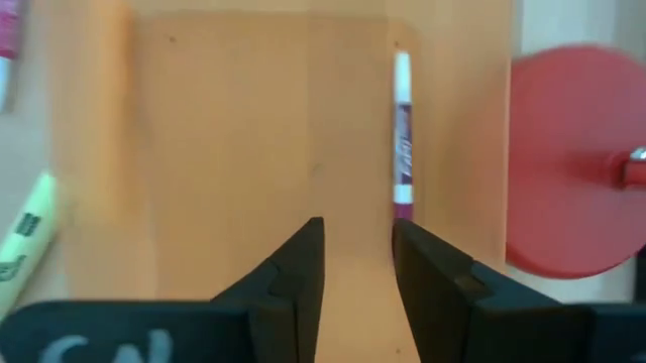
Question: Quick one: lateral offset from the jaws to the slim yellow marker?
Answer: left by 16.2 cm

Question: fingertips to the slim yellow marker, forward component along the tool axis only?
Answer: ~5.1 cm

